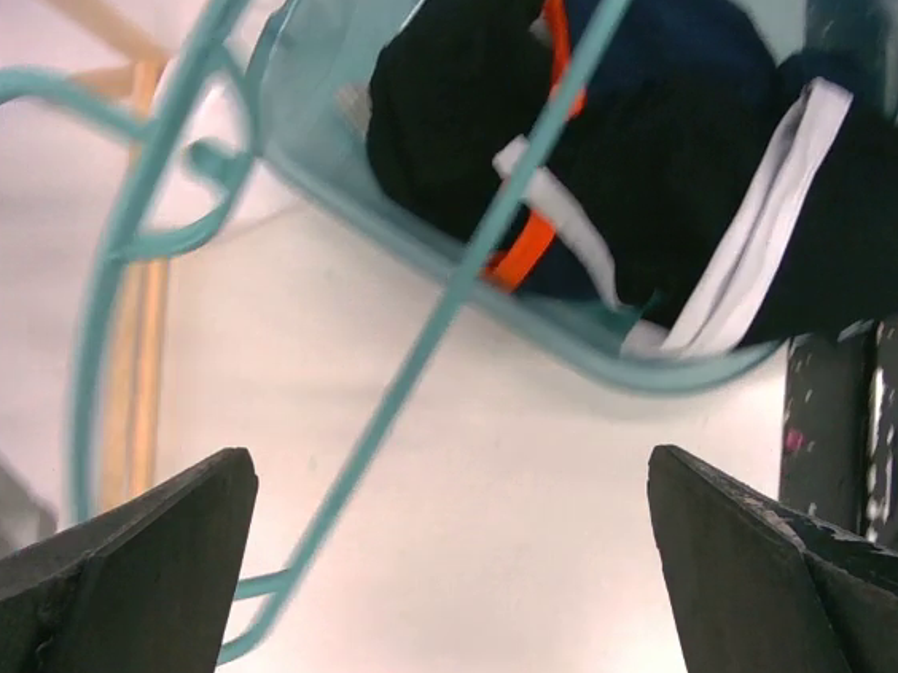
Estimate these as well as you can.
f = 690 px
### What is the separation between the fingertips and the underwear at (680,164)?
A. 10 inches B. 5 inches
A. 10 inches

